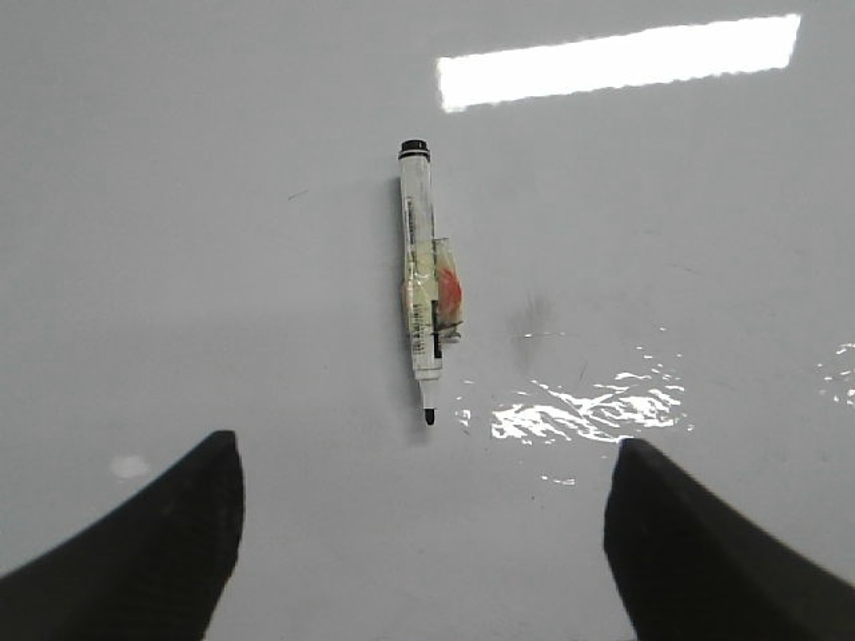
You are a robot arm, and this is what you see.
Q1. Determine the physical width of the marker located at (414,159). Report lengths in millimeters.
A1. about 16 millimeters

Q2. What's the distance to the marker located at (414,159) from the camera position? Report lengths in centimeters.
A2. about 31.5 centimeters

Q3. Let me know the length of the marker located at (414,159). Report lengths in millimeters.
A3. about 134 millimeters

